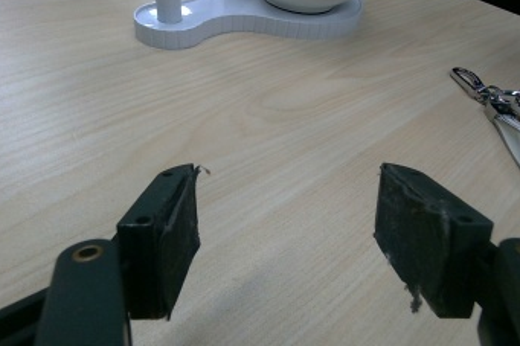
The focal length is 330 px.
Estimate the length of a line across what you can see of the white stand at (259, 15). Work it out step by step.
Real span ≈ 21.4 cm
Endpoints: (134, 15), (360, 15)
Apparent span = 360 − 134 = 226 px
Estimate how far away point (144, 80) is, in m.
0.23
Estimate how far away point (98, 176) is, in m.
0.17
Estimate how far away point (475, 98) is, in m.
0.27
